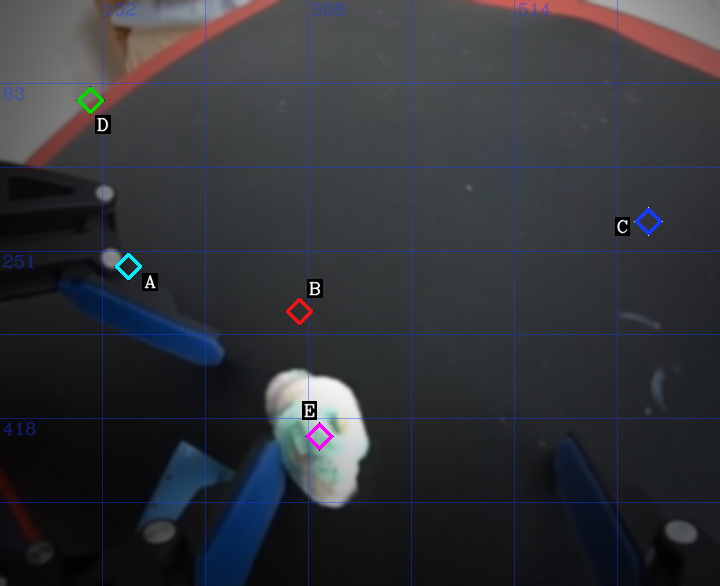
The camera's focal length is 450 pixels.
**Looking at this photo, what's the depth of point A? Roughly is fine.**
It's about 18 cm away.

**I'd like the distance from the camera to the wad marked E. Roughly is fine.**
Approximately 11 cm.

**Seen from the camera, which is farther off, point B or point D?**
I'd go with point D.

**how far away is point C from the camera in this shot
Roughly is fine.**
The camera is 16 cm from point C.

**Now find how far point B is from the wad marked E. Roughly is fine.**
roughly 5 cm

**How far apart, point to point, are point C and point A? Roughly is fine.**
Around 22 cm.

